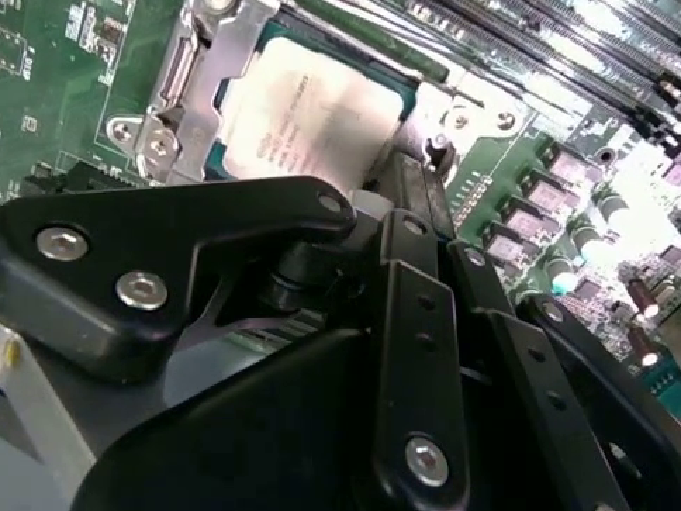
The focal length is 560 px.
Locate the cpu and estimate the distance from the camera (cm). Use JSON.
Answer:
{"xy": [314, 117], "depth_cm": 14.9}

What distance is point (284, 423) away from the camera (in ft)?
0.228

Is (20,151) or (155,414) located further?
(20,151)

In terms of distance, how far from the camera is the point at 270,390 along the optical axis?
73 mm

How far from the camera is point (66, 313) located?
68 millimetres

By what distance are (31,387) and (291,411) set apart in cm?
3.3

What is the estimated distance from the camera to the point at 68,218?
0.077 metres

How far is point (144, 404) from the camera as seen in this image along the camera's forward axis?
7.2 centimetres

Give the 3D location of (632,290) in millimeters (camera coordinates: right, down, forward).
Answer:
(97, 12, 180)

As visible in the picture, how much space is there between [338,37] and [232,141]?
4.1 cm

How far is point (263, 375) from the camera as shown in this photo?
2.95 inches

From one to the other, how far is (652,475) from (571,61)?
0.100m

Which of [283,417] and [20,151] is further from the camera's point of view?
[20,151]

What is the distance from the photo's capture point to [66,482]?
0.225ft

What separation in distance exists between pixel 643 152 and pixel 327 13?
98mm

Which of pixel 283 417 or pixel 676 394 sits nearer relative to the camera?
pixel 283 417

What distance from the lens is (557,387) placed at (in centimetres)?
8.7

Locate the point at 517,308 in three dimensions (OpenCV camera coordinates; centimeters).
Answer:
(3.9, 1.2, 12.2)
